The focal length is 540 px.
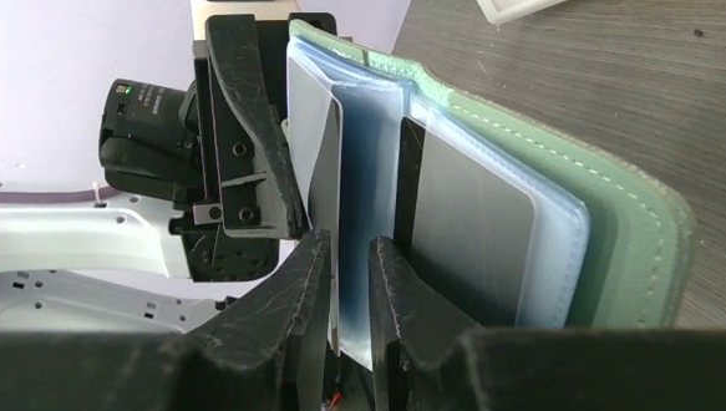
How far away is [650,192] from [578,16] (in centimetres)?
33.0

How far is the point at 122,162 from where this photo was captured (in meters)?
0.319

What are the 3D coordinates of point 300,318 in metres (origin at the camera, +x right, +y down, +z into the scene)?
(-0.010, 0.018, 0.086)

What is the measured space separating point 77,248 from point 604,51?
0.374 m

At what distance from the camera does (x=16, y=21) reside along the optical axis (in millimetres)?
639

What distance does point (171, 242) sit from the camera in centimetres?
36.2

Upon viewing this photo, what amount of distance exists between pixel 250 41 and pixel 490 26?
30.3cm

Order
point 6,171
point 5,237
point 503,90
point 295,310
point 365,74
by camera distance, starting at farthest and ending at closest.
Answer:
point 6,171 > point 503,90 > point 5,237 > point 365,74 > point 295,310

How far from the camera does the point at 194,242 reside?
36.3 cm

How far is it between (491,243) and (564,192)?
0.019 meters

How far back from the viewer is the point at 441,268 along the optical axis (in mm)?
121

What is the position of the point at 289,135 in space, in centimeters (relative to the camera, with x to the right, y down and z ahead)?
(-2.6, -2.5, 18.6)

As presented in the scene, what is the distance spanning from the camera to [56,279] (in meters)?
0.438

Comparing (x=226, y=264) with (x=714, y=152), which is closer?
(x=714, y=152)

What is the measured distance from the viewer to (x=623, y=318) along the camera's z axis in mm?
85

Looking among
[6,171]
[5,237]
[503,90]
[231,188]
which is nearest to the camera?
[231,188]

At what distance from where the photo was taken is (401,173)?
5.23 inches

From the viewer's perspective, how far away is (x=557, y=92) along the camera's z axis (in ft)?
1.217

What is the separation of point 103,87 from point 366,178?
2.168ft

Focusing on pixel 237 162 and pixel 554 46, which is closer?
pixel 237 162

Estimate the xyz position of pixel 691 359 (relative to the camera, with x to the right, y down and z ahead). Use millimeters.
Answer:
(21, 10, 34)

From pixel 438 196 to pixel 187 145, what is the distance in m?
0.236

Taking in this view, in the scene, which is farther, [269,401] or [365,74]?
[365,74]
